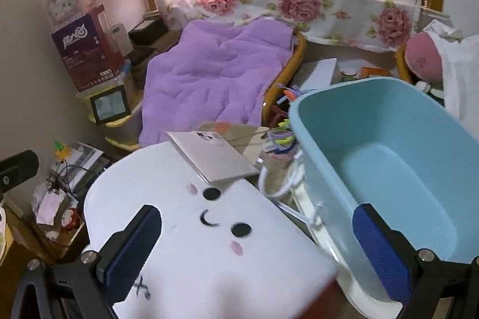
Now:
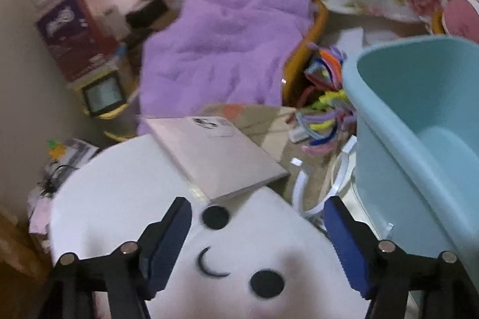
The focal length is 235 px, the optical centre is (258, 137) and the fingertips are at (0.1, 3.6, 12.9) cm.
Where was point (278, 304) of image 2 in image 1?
[247, 240]
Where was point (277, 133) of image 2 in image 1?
[254, 145]
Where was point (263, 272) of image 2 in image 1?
[239, 224]
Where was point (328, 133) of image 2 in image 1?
[289, 146]
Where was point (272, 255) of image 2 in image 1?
[245, 216]
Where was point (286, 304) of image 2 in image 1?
[252, 240]
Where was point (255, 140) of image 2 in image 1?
[239, 149]
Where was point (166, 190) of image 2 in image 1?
[181, 177]
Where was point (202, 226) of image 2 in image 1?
[203, 197]
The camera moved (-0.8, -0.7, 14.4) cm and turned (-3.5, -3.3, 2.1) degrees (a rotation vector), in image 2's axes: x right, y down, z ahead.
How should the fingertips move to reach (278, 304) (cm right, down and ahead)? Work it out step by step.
Same point in image 1: (247, 240)
Lens distortion: too large to triangulate
Depth ≈ 13.6 cm
Right of the camera ≈ 1.4 cm
Down from the camera ≈ 11.9 cm
Offset = (right, down, depth) - fingertips = (1.4, 11.9, 13.6) - (0.1, 3.6, 12.9) = (1.3, 8.3, 0.7) cm
Between the fingers? no
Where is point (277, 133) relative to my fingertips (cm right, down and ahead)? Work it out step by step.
Same point in image 1: (254, 145)
Lens distortion: small
With the camera's turn undone = (254, 145) rotated by (3.5, 3.3, -2.1) degrees = (268, 131)
Shift in x = 268 - 277 = -9 px, too small to triangulate
Depth ≈ 35.6 cm
Right of the camera = (x - centre x) × depth / focal length = (277 - 258) × 35.6 / 235 = 2.9 cm
Down from the camera = (y - centre y) × depth / focal length = (133 - 137) × 35.6 / 235 = -0.6 cm
Offset = (right, down, depth) - fingertips = (2.9, -0.6, 35.6) - (0.1, 3.6, 12.9) = (2.8, -4.2, 22.7) cm
Between the fingers? no
